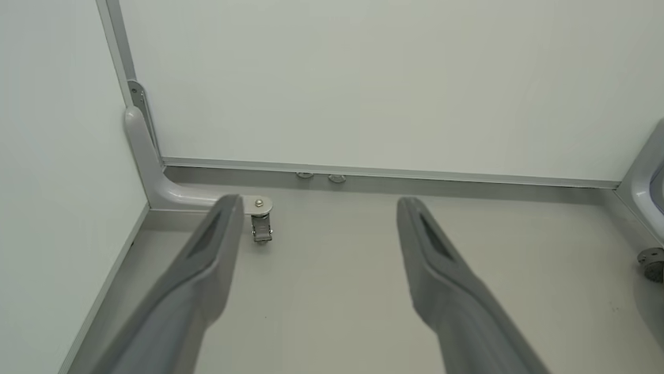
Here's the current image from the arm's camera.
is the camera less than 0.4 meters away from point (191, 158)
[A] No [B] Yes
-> A
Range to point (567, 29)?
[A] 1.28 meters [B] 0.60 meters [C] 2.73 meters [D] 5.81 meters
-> B
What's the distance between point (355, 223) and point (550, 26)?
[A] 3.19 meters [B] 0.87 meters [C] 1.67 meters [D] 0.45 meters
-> D
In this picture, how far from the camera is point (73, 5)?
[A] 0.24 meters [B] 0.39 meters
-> B
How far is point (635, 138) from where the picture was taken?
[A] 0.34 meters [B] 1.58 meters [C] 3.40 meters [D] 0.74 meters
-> D
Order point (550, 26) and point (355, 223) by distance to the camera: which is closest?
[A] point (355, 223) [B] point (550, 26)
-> B
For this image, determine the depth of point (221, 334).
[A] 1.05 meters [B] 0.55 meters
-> B
